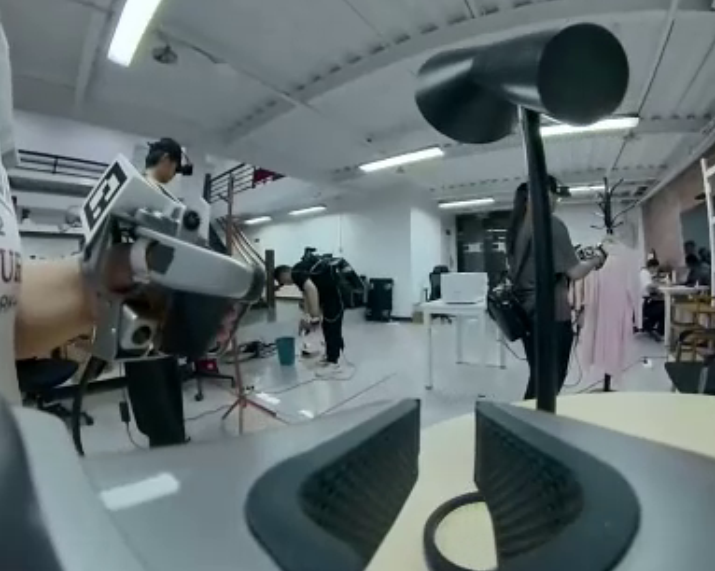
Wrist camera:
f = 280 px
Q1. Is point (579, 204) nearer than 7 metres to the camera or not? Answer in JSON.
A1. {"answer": true}

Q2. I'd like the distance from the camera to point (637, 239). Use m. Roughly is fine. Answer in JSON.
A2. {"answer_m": 3.1}

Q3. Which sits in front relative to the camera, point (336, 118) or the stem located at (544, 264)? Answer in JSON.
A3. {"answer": "stem located at (544, 264)"}

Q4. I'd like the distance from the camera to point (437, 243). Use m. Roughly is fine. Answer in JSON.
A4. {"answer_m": 4.8}

